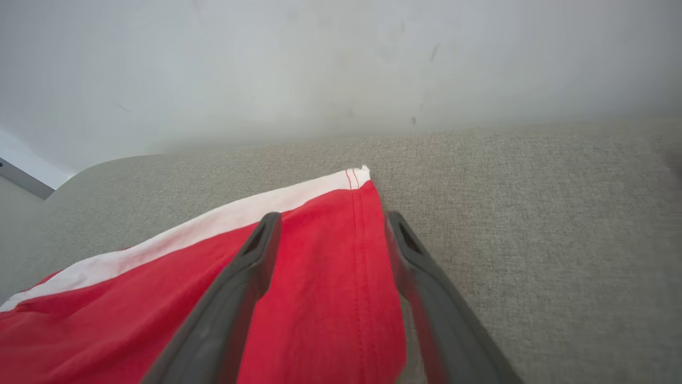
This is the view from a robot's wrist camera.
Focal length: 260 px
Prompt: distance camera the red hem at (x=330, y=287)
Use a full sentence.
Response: From the lens, the red hem at (x=330, y=287) is about 12.0 centimetres away.

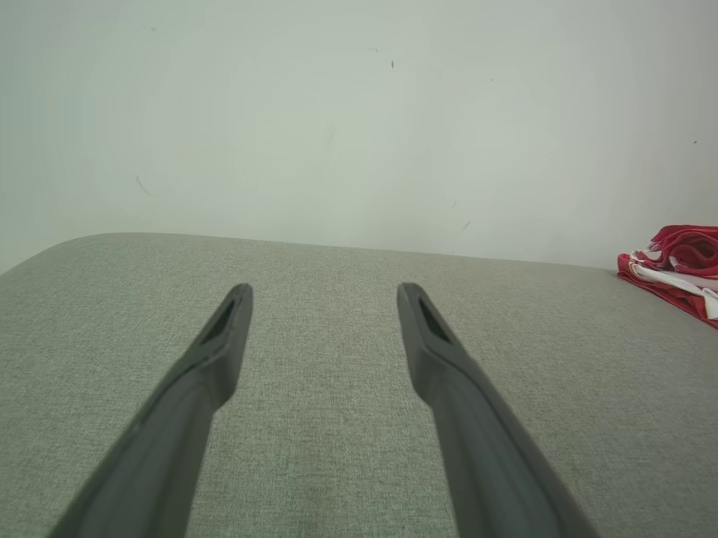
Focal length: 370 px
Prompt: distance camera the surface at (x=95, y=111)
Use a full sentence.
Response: From the lens, the surface at (x=95, y=111) is about 48.7 centimetres away.

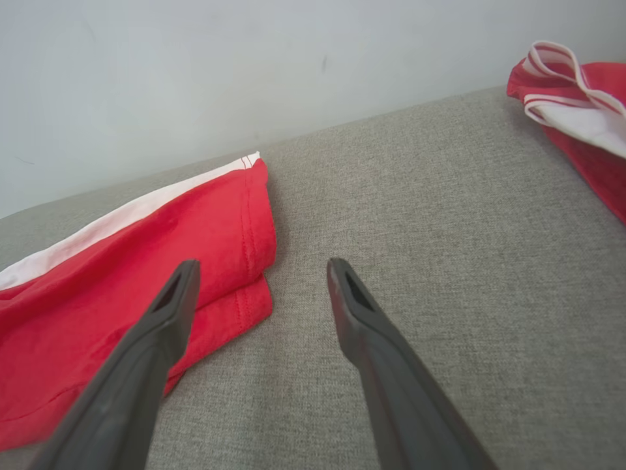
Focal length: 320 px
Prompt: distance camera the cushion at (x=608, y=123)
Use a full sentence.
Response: From the lens, the cushion at (x=608, y=123) is about 12.5 centimetres away.

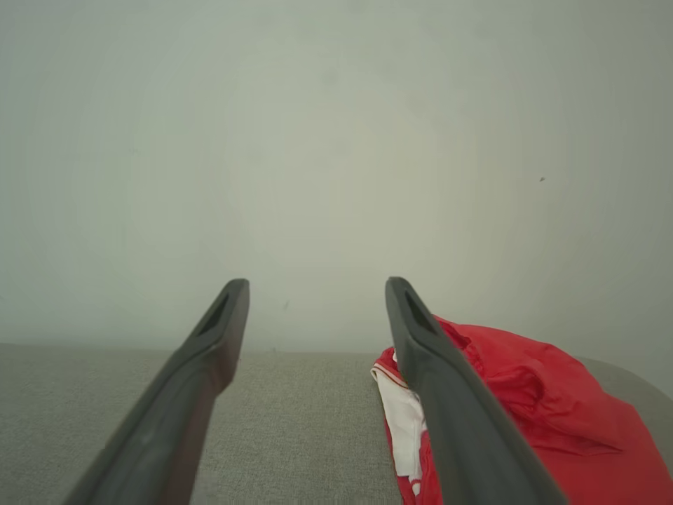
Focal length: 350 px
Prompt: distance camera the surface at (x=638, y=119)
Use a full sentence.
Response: From the lens, the surface at (x=638, y=119) is about 35.3 centimetres away.

